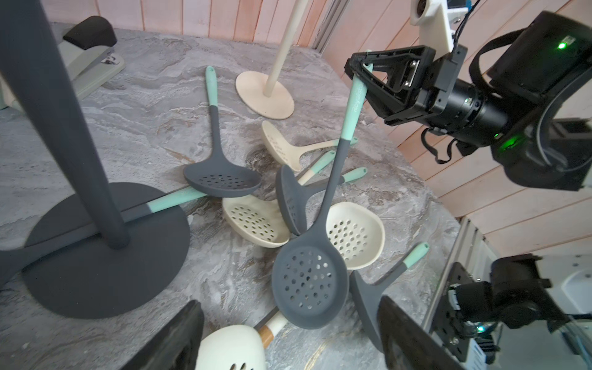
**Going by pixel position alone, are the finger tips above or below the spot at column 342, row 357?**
above

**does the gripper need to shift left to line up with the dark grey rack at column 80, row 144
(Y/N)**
Y

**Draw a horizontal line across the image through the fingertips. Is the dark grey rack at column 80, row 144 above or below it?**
above

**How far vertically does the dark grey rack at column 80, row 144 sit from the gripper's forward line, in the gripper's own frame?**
up: 58 millimetres

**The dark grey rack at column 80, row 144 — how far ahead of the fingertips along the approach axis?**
47 millimetres

